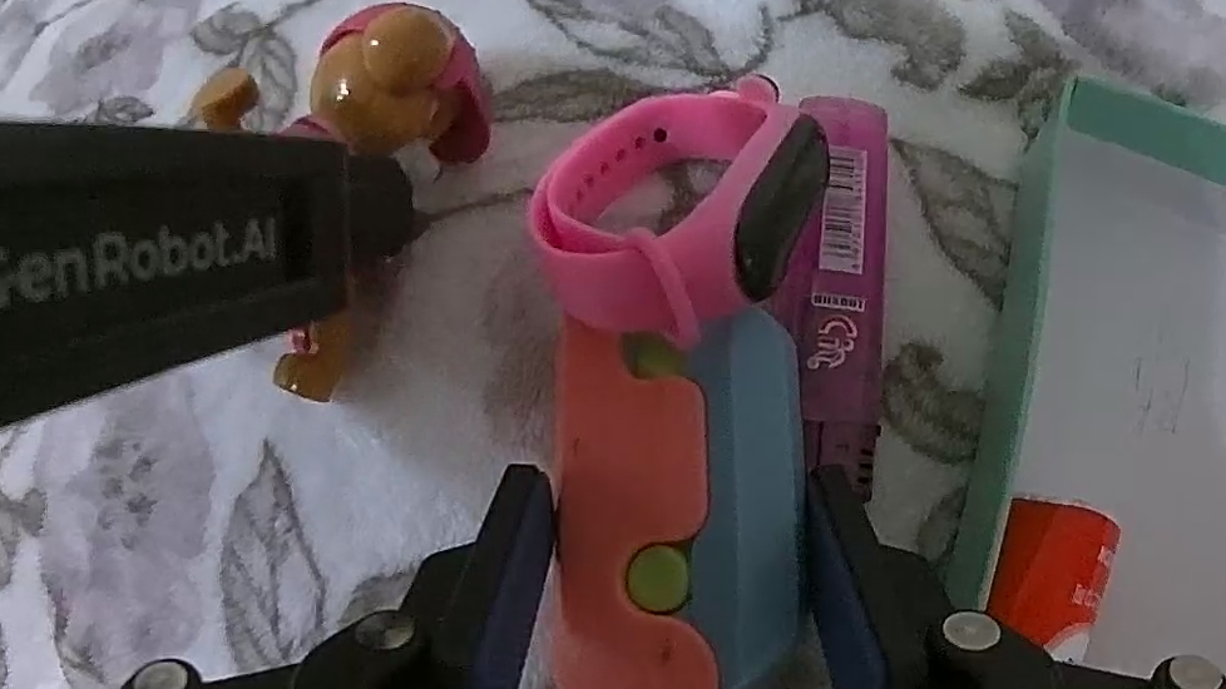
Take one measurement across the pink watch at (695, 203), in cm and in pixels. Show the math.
Real size ~ 5.0 cm
Opposite edges: (553, 292), (819, 126)
Size in pixels = sqrt((819 - 553)**2 + (292 - 126)**2) = 314 px
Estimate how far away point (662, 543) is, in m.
0.108
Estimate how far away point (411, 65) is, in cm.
13.6
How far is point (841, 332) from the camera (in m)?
0.136
